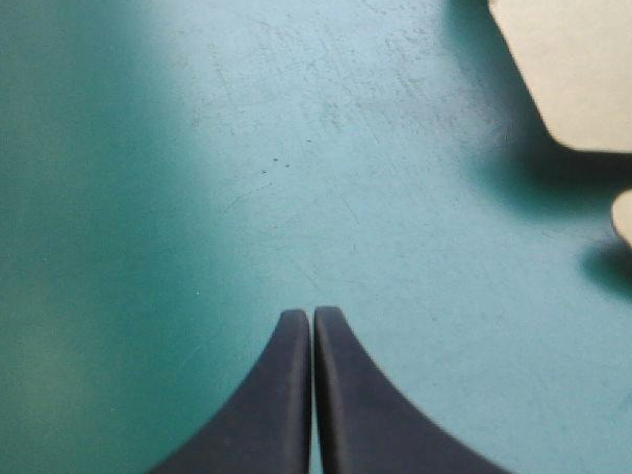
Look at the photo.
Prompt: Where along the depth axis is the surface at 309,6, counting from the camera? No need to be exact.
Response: approximately 485 mm

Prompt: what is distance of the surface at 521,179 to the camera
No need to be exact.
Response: approximately 337 mm

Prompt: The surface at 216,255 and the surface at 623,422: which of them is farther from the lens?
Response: the surface at 216,255

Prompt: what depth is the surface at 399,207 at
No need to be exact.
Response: approximately 326 mm

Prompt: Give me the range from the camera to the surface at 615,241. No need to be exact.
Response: approximately 304 mm

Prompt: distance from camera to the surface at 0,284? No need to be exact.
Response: approximately 304 mm

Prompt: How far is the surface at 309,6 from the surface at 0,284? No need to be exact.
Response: approximately 356 mm

